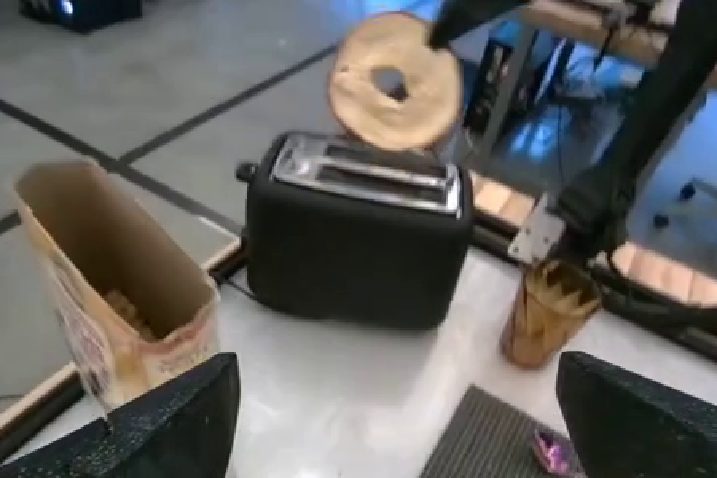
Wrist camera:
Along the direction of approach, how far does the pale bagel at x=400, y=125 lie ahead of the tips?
about 0.362 metres

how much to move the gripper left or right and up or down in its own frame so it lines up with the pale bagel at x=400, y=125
0.028 metres right, 0.035 metres up

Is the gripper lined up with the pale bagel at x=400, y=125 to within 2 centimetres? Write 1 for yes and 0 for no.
0

